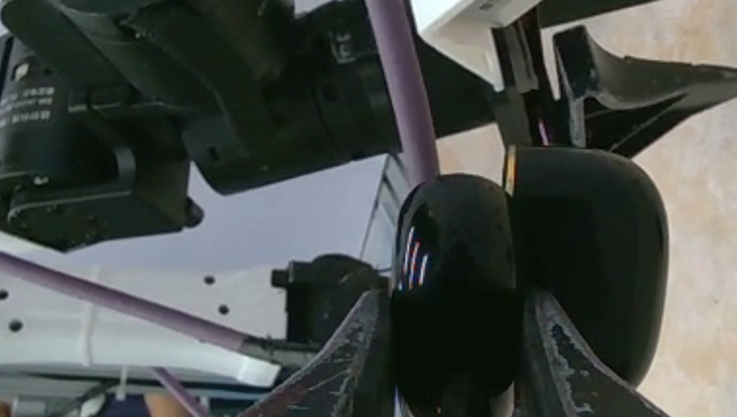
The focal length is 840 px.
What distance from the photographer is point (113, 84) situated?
276 mm

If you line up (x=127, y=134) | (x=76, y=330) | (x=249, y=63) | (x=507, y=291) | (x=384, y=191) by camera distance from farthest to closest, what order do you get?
(x=384, y=191), (x=76, y=330), (x=127, y=134), (x=249, y=63), (x=507, y=291)

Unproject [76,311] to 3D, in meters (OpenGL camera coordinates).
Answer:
(-0.166, -0.059, -0.511)

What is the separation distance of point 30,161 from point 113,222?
0.037 meters

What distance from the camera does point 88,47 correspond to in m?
0.257

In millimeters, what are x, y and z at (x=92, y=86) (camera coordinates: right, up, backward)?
(-86, 39, -279)

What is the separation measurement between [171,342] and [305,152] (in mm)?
269

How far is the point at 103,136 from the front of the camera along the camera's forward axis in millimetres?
288

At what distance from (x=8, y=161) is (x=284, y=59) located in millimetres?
100

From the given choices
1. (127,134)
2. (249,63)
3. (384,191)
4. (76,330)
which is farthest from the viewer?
(384,191)

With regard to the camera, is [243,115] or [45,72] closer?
[243,115]

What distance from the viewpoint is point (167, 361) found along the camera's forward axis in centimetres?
53.1

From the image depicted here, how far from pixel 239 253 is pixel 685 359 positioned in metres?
0.573

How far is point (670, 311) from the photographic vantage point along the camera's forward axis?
0.402 m

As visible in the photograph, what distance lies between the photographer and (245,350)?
518 millimetres

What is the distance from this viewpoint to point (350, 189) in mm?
884

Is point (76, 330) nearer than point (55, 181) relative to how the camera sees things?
No

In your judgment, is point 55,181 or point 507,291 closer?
point 507,291

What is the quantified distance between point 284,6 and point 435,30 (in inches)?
2.79

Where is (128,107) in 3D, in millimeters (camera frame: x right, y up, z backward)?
(-75, 32, -280)

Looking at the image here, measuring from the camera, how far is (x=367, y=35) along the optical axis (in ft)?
0.911

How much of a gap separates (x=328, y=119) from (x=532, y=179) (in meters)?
0.148

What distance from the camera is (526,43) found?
0.250 meters
